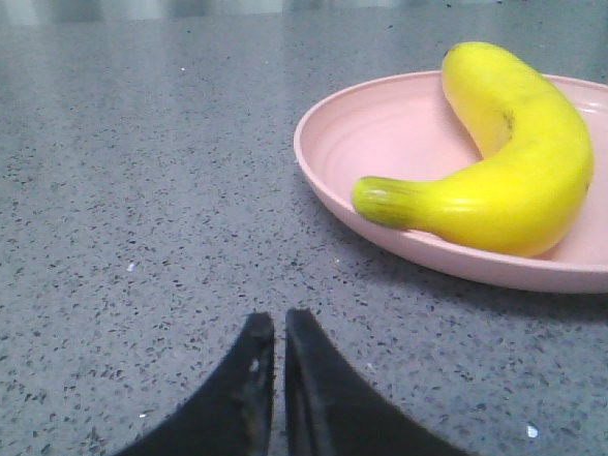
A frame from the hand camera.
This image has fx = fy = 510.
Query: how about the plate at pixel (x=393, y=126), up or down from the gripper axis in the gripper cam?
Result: Up.
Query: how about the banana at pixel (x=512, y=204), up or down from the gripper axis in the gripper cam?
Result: Up.
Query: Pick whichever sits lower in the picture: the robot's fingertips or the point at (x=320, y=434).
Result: The point at (x=320, y=434).
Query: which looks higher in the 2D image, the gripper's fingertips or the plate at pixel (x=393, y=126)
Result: The plate at pixel (x=393, y=126).
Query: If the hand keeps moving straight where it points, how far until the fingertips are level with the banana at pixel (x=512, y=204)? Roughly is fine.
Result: 0.07 m.
